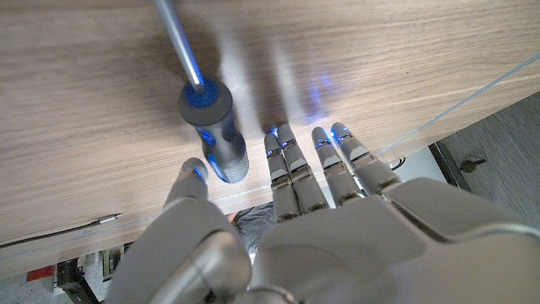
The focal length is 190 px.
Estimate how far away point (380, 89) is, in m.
0.175
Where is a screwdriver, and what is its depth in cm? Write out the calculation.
Position in the image: (205, 100)
Endpoints: (180, 95), (222, 83)
Size in the image = sqrt((222 - 180)**2 + (95 - 83)**2) = 44 px
True size ~ 2.2 cm
Distance = focal length * true size / size in the image = 190 * 2.2 / 44 = 9.5 cm
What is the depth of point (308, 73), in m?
0.129
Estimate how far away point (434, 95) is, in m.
0.225
